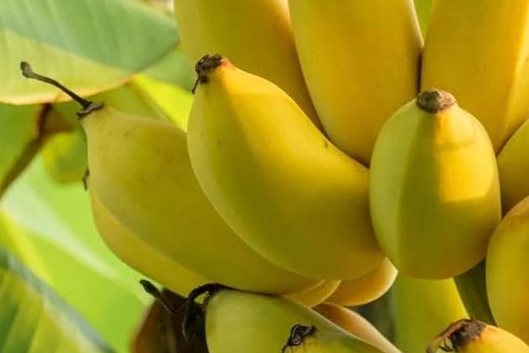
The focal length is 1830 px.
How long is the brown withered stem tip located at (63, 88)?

The true length of the brown withered stem tip located at (63, 88), not its pixel size, is 2.5 cm.

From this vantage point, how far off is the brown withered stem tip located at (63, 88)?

The estimated depth of the brown withered stem tip located at (63, 88) from the camera is 50.6 cm.

